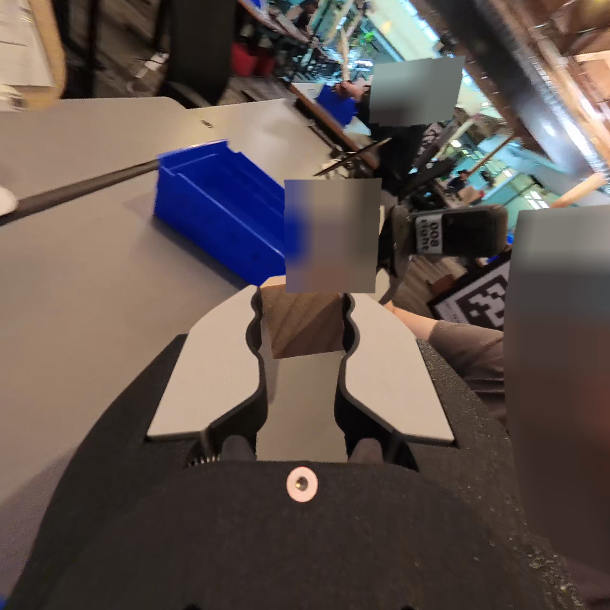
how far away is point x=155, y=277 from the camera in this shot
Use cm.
36.6
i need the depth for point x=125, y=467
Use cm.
5.5
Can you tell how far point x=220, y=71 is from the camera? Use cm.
127.7
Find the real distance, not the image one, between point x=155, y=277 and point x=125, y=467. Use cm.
36.5
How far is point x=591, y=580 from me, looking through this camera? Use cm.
23.6
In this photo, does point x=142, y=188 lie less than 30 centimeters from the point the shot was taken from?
nope
